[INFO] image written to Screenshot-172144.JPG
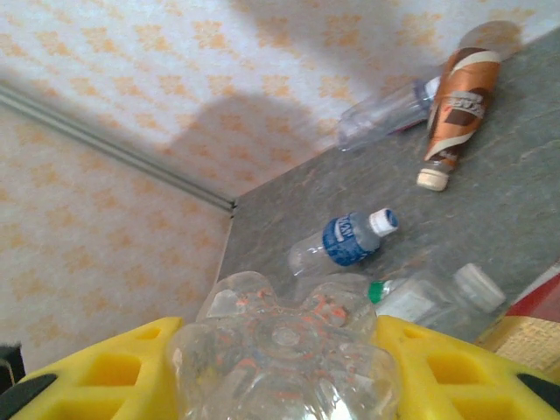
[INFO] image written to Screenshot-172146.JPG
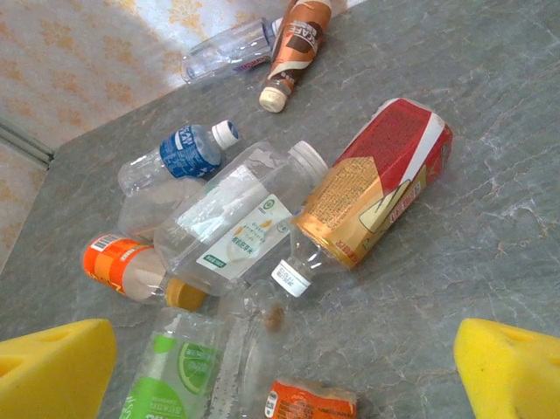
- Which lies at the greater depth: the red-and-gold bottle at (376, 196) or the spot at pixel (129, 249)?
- the spot at pixel (129, 249)
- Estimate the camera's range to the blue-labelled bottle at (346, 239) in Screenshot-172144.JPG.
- 430 mm
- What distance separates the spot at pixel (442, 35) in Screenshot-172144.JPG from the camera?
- 421 mm
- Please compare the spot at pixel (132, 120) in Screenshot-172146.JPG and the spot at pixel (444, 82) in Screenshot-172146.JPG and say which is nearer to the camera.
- the spot at pixel (444, 82) in Screenshot-172146.JPG
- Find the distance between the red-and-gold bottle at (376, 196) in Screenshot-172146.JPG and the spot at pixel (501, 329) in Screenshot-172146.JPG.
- 180 mm
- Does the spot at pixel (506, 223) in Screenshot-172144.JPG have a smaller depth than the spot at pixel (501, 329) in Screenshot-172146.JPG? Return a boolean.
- false
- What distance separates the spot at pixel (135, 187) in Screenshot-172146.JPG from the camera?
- 426 mm
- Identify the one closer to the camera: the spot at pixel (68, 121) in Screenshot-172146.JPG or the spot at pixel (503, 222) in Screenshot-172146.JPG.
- the spot at pixel (503, 222) in Screenshot-172146.JPG
